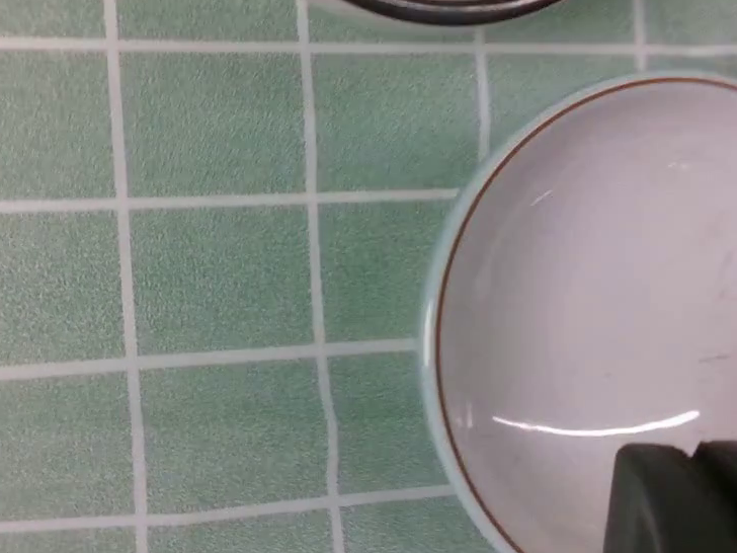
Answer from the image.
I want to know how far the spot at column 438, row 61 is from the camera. Around 24.6cm.
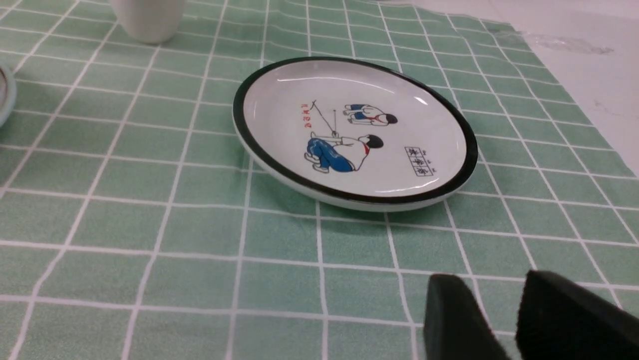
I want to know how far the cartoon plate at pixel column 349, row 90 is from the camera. Around 41.1cm.
